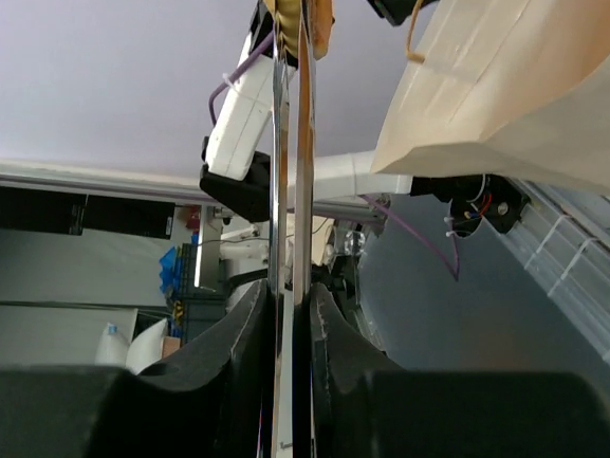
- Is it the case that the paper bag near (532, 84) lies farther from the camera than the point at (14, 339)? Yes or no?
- no
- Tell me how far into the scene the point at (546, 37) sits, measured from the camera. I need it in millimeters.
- 251 mm
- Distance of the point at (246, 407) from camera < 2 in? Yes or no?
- no
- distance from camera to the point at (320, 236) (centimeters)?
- 124.5 cm
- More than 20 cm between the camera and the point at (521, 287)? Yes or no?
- yes
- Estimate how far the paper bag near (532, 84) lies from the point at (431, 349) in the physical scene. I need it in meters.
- 0.620 m
